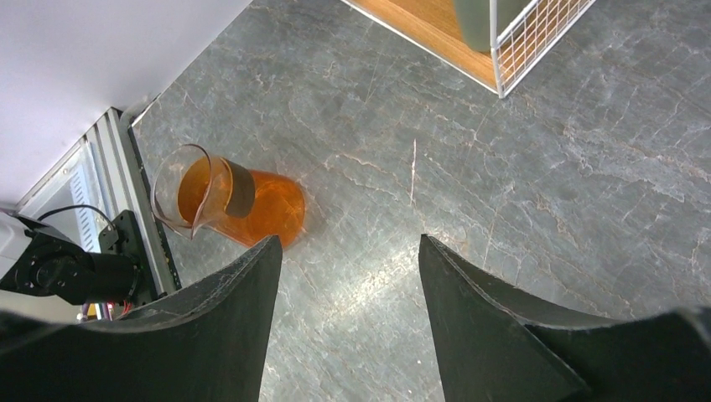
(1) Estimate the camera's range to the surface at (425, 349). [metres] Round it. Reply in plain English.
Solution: Measured from the camera, the surface at (425, 349) is 0.31 m away.
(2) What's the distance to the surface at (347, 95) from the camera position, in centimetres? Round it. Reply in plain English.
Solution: The z-distance from the camera to the surface at (347, 95) is 41 cm.
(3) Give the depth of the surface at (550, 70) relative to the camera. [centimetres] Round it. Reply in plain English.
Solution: The surface at (550, 70) appears at a camera distance of 32 cm.
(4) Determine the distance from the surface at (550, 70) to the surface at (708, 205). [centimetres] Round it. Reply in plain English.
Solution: The actual distance between the surface at (550, 70) and the surface at (708, 205) is close to 16 cm.
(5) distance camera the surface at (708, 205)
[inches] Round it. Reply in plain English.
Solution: The camera sees the surface at (708, 205) at a depth of 10 in.
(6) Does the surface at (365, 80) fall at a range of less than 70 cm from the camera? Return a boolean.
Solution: true
